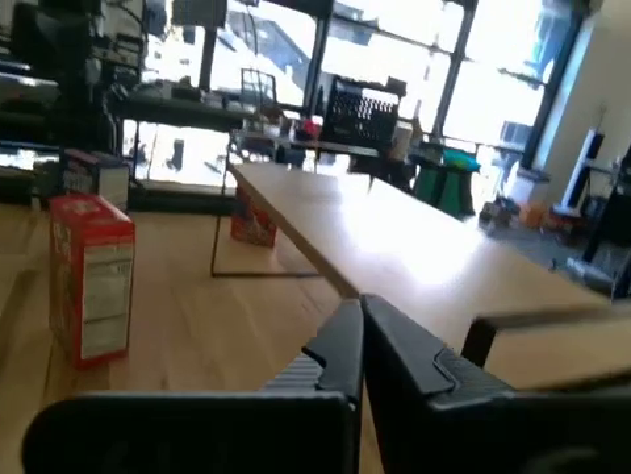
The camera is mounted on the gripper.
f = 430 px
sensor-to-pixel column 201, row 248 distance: 62.0 cm
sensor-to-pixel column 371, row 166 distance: 293.1 cm
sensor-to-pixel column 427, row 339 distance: 7.8 cm
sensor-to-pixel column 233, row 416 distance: 3.5 cm
